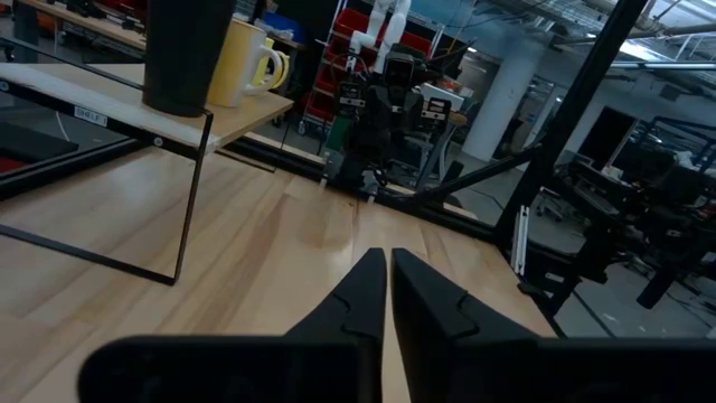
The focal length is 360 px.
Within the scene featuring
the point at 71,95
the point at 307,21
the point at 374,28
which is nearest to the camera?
the point at 71,95

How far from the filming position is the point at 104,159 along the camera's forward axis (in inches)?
20.37

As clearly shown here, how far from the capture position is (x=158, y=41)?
13.11 inches

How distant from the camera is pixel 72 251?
0.345m

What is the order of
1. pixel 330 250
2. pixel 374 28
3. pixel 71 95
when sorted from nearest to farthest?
pixel 71 95
pixel 330 250
pixel 374 28

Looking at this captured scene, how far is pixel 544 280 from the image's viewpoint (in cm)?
78.4

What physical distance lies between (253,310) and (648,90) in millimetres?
5491

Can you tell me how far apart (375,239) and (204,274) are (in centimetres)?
30.3

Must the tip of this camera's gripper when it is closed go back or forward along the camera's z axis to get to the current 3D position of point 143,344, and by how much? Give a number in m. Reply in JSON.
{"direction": "back", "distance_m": 0.074}

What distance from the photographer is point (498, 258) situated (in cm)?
74.5

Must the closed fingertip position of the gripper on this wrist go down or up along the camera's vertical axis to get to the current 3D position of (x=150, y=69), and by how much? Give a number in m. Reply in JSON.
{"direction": "up", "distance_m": 0.149}

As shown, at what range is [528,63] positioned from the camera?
4.590m

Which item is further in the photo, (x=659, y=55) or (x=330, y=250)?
(x=659, y=55)

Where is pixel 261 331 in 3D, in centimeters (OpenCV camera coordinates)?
(-9.4, 12.0, 34.3)

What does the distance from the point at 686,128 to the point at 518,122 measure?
6.000 feet

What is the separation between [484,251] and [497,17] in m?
4.624

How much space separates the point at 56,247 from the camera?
341mm

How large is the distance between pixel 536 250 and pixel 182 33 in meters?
0.763

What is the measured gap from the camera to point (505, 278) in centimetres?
66.3

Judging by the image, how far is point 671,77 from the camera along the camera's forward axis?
13.764 ft

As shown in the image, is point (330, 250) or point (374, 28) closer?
point (330, 250)

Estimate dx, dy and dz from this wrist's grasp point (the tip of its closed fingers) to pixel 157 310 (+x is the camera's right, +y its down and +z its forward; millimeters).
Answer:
(-192, 75, 212)

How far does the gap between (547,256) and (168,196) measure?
76.1cm

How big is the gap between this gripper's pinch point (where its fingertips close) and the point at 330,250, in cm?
42.6

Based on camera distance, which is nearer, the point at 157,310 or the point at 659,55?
the point at 157,310

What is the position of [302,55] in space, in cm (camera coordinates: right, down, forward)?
(-57.7, -149.4, 360.4)

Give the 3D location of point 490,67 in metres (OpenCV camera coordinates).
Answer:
(1.682, -1.776, 4.659)
